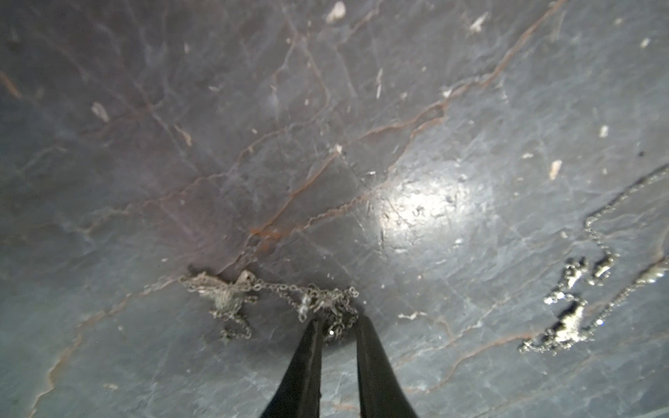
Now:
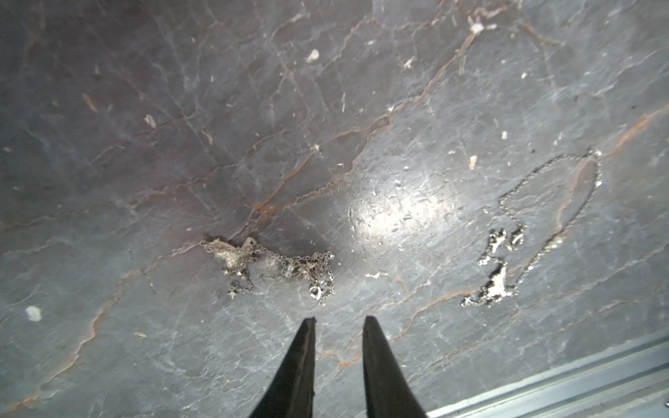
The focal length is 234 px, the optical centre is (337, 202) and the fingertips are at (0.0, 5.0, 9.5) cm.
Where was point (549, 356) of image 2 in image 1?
[620, 408]
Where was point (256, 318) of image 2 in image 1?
[257, 367]
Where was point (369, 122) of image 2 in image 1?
[415, 112]
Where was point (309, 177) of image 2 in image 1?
[327, 190]
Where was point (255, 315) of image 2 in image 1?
[256, 363]
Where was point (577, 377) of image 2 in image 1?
out of view
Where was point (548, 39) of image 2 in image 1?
out of view
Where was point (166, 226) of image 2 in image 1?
[133, 256]
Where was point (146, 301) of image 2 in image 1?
[115, 348]
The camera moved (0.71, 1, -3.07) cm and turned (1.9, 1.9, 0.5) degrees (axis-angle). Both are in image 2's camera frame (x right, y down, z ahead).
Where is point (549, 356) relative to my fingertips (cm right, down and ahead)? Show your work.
Same point in image 1: (620, 408)
Lens distortion: small
With the camera's turn undone = (620, 408) rotated by (-1.9, -1.9, -0.5) degrees = (611, 411)
Disparity in x = 611 − 549 = 62 px
Pixels from centre = 611 − 337 = 274 px
Depth = (focal length × move right − pixels from centre × move ahead) / disparity = (234 × 0.71 − 274 × (-3.07)) / 62 = (166.14 − (-841.18)) / 62 = 1007.32 / 62 = 16.2 cm
Right of the camera ≈ 14.7 cm
Down from the camera ≈ 10.0 cm
From the fingertips = (right, down, depth) − fingertips = (14.7, 10.0, 16.2) − (0.0, 5.0, 9.5) = (14.7, 5.0, 6.7) cm
Is that point where the fingertips would close? no
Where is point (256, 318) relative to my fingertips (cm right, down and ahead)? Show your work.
Same point in image 1: (257, 367)
Lens distortion: small
With the camera's turn undone = (257, 367) rotated by (-1.9, -1.9, -0.5) degrees = (248, 382)
Disparity in y = 382 − 318 = 64 px
Pixels from centre = 382 − 202 = 180 px
Depth = (focal length × move down − pixels from centre × move ahead) / disparity = (234 × 1 − 180 × (-3.07)) / 64 = (234 − (-552.6)) / 64 = 786.6 / 64 = 12.3 cm
Right of the camera ≈ -4.2 cm
Down from the camera ≈ 5.7 cm
From the fingertips = (right, down, depth) − fingertips = (-4.2, 5.7, 12.3) − (0.0, 5.0, 9.5) = (-4.2, 0.7, 2.8) cm
Is that point where the fingertips would close? no
